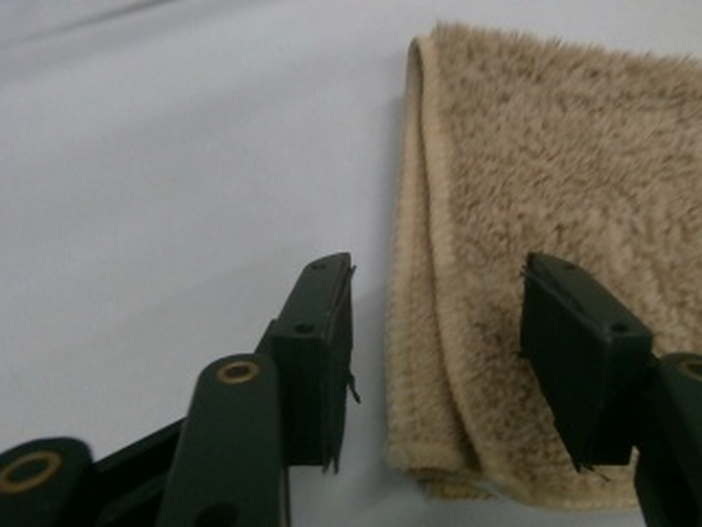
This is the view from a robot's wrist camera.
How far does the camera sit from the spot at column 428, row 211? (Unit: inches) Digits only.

5

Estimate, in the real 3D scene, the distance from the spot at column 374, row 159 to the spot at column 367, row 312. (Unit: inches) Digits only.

2

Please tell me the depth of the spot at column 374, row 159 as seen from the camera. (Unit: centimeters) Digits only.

15

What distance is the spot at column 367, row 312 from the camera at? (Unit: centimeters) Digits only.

12

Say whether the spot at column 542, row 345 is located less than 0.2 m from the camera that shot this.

yep

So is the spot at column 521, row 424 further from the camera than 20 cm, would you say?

nope

